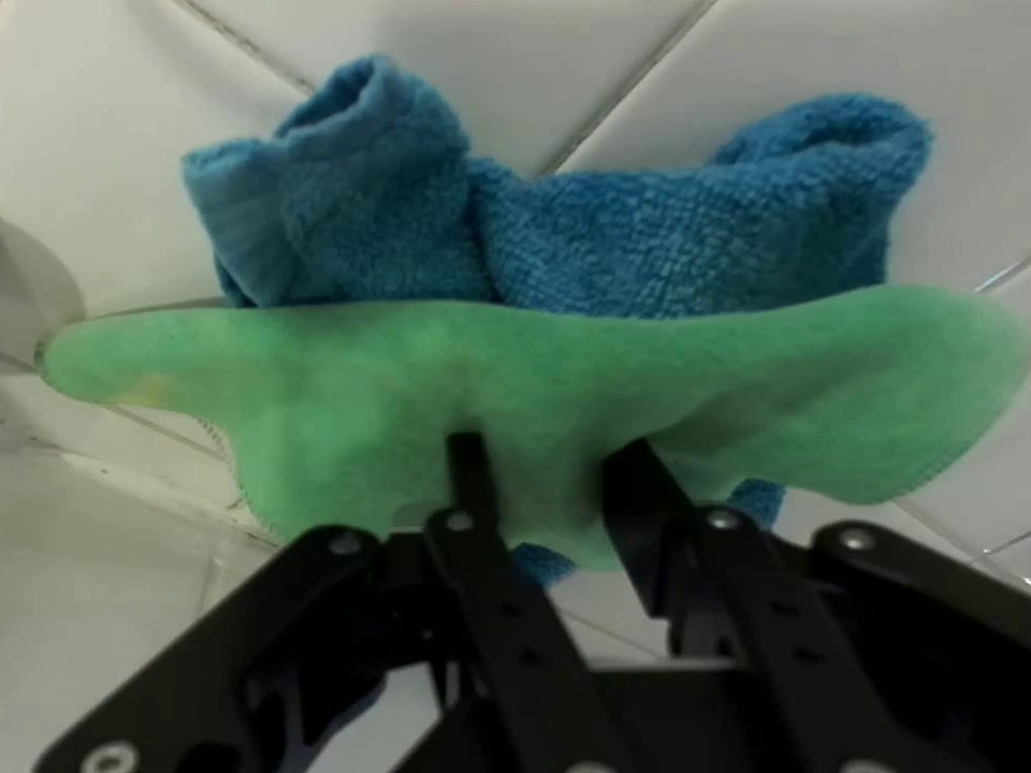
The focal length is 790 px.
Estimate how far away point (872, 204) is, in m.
0.15
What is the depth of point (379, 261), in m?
0.16
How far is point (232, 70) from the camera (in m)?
0.16
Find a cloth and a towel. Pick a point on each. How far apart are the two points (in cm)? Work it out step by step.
Cloth: at (594, 242), depth ≈ 15.8 cm
Towel: at (529, 388), depth ≈ 14.8 cm
Gap across the image ≈ 3.3 cm
Depth gap = 15.8 - 14.8 = 1.0 cm
Total distance = √(gap across the image² + depth gap²) = √(3.3² + 1.0²) = 3.4 cm
